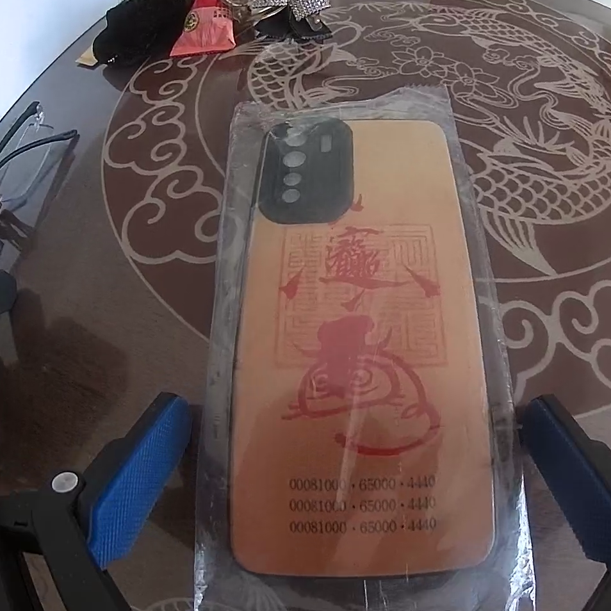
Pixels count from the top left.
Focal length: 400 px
Q: Direction in the image for moving the phone case at x=360, y=423 to the red sachet? Answer up or down.
A: up
Q: in this photo, which way does the red sachet have to slide to end up at the plastic-wrapped packet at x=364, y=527: right or left?
A: right
Q: The plastic-wrapped packet at x=364, y=527 needs to end up where the phone case at x=360, y=423 is; how far left/right, up/down and forward/back should it go by the camera's axes? Give it in inches. No need to be exact. Use signs: + is right and up and forward.
A: [0, 1, 0]
Q: Is the width of the phone case at x=360, y=423 smaller than 2 inches? Answer yes or no.
A: No.
Q: If the gripper picked up the red sachet, would it bring it closer to the camera or farther from the camera to place it at the phone case at x=360, y=423?
A: closer
